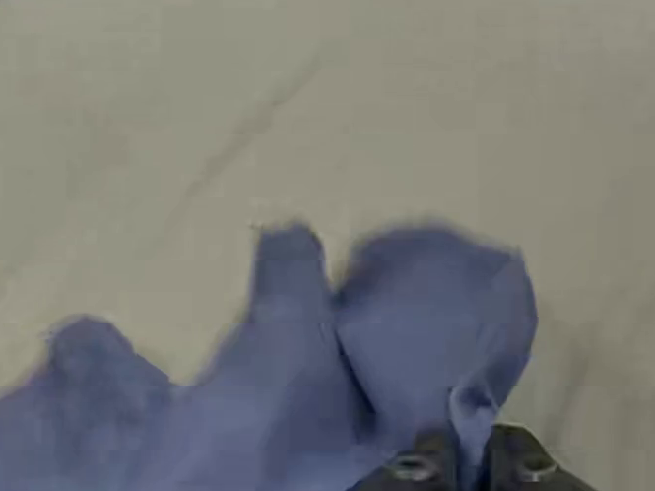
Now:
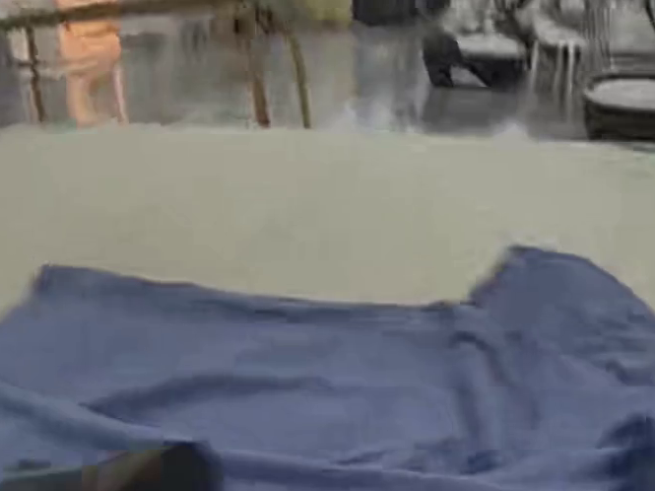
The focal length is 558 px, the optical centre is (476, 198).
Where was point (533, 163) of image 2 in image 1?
out of view
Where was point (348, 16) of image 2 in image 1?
out of view
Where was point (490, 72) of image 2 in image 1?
out of view
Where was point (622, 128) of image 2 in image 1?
out of view
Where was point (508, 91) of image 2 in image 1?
out of view
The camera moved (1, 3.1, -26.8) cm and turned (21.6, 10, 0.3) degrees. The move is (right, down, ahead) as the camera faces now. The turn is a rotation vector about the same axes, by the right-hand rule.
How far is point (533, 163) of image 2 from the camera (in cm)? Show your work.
In image 1: out of view, so can't triangulate
Depth ≈ 92.8 cm
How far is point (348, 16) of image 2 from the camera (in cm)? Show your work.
In image 1: out of view, so can't triangulate
Depth ≈ 780.6 cm
